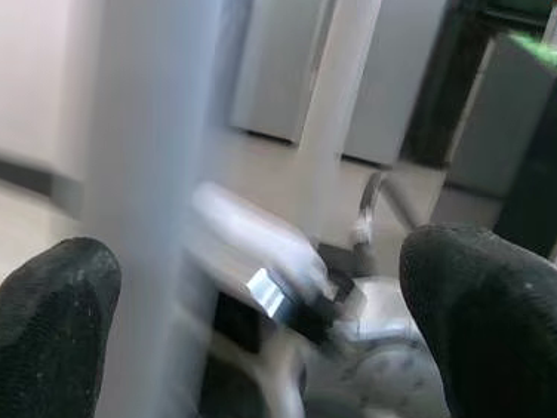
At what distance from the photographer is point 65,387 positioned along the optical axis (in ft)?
0.242

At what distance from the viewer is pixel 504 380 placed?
7.7 centimetres

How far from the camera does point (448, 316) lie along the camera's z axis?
0.090 meters

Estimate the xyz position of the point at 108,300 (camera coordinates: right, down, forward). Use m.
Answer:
(-0.027, 0.015, 0.097)

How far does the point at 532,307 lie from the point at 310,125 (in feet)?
1.580

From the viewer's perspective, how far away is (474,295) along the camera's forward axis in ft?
0.278

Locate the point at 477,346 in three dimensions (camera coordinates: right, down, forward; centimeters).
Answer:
(2.6, 1.8, 8.2)

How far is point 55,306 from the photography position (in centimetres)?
7.4

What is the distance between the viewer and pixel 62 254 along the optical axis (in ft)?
0.292

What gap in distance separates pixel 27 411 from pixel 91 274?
0.088 ft

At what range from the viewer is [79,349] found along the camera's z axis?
79 mm

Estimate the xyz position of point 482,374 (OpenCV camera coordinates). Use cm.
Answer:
(2.6, 2.1, 8.1)

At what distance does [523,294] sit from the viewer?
76 millimetres

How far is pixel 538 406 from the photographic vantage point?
71 mm
